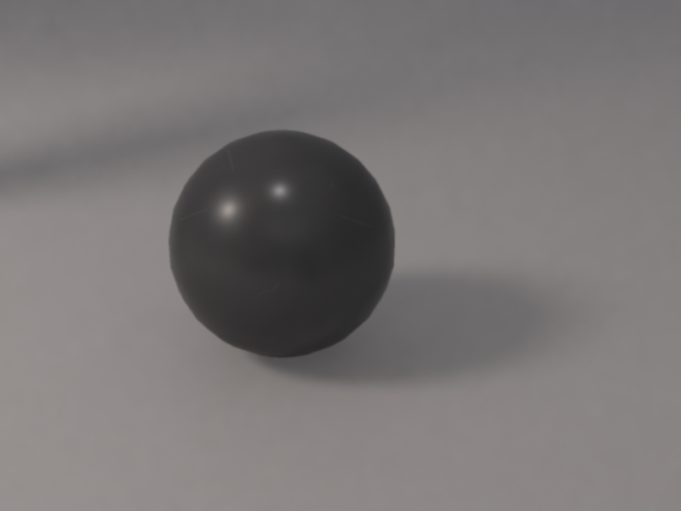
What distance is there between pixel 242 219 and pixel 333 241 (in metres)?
0.024

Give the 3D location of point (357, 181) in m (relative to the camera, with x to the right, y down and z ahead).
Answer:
(0.005, -0.020, 0.238)

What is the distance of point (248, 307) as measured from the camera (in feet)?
0.751

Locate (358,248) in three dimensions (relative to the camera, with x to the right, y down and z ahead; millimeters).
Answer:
(5, -2, 232)

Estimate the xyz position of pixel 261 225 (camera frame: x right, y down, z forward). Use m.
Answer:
(-0.020, -0.008, 0.224)

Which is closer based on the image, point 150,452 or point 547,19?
point 150,452

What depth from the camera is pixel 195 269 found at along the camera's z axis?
233 millimetres

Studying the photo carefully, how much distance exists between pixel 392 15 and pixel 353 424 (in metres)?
0.668

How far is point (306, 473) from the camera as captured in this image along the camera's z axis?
0.700 ft

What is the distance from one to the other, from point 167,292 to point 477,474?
134 millimetres

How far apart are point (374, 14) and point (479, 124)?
0.381 metres

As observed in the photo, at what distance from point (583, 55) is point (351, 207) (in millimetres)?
507

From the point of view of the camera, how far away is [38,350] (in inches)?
10.38

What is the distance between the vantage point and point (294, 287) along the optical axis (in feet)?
0.742

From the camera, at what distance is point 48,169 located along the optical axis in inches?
16.33

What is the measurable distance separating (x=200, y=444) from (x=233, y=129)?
0.936 feet

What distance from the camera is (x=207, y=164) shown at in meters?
0.242

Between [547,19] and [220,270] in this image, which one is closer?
[220,270]

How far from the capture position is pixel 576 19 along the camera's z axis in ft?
2.750

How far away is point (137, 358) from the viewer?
0.261m

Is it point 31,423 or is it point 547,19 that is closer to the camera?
point 31,423
